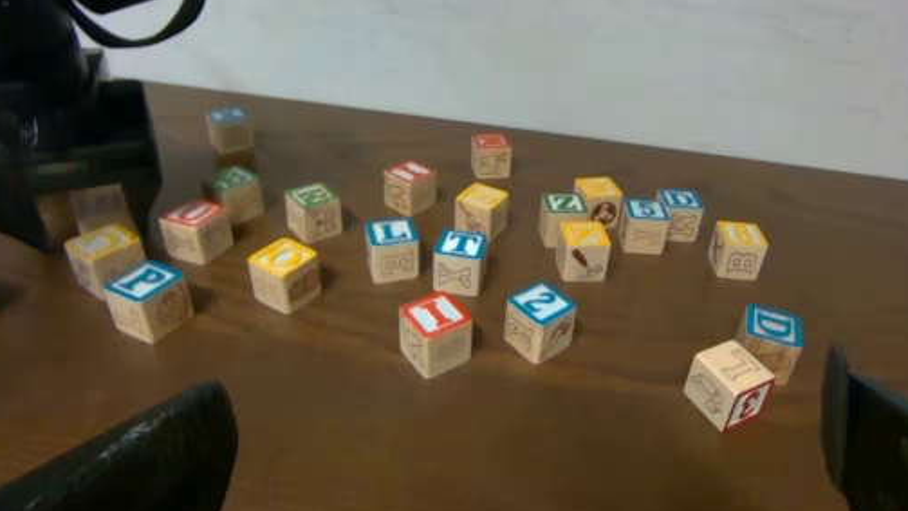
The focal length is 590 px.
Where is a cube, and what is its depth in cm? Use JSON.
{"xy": [731, 380], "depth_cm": 29.7}
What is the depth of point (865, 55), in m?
0.546
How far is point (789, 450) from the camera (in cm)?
29.9
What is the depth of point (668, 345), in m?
0.358
